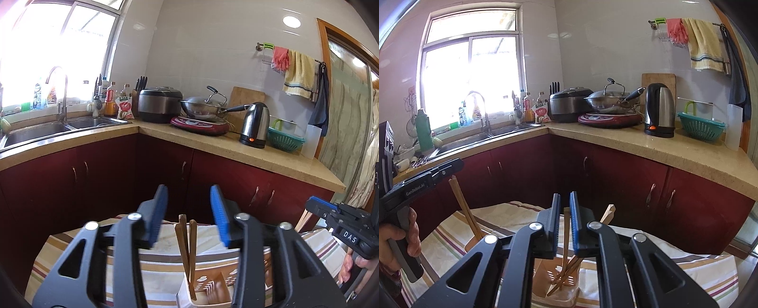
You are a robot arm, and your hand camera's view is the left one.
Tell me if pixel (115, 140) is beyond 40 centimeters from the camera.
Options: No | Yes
Yes

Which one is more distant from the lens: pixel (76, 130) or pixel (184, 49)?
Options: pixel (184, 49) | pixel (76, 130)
pixel (184, 49)

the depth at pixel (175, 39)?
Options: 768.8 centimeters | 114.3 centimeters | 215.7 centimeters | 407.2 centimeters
114.3 centimeters

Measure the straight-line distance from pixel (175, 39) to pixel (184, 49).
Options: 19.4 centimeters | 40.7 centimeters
19.4 centimeters

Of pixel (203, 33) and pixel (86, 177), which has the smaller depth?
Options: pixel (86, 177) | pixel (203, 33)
pixel (86, 177)

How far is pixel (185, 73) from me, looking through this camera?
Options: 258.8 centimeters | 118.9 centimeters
118.9 centimeters

